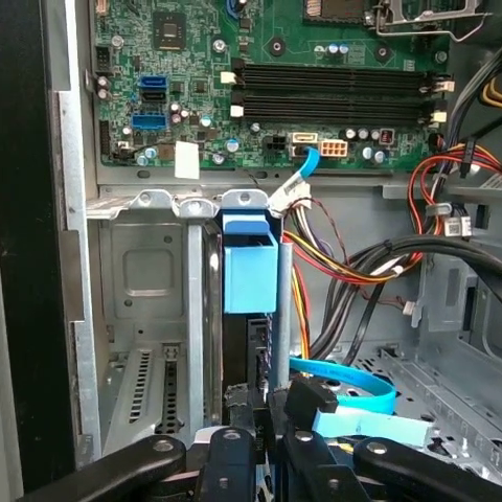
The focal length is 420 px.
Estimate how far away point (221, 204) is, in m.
0.15
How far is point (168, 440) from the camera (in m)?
0.11
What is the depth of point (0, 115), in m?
0.12
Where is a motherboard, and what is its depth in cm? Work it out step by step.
Location: (254, 81)
Edge pixels: (95, 85), (452, 85)
Span in pixels = 452 − 95 = 357 px
Actual span ≈ 24.0 cm
Distance from the camera = focal length × actual span ÷ span in pixels = 420 × 24.0 ÷ 357 = 28.2 cm
